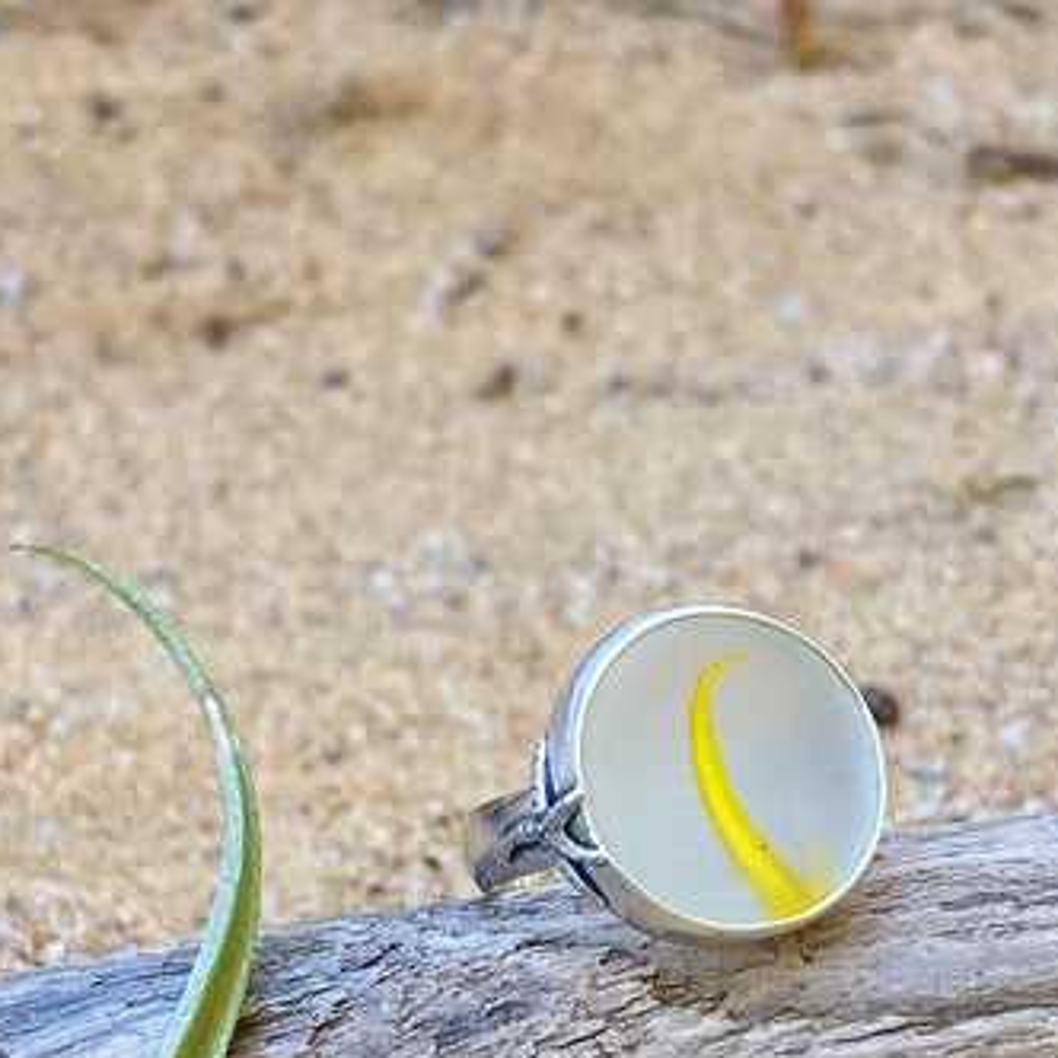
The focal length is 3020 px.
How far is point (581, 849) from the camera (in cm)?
16.6
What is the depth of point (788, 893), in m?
0.169
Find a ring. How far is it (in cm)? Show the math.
Location: (696, 779)
Edges: (463, 830), (877, 744)
Span in pixels = √((877 - 463)² + (830 - 744)²) = 423 px
Physical span ≈ 2.4 cm
Depth = focal length × physical span / span in pixels = 3020 × 2.4 / 423 = 17.1 cm
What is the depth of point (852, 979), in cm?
16.7
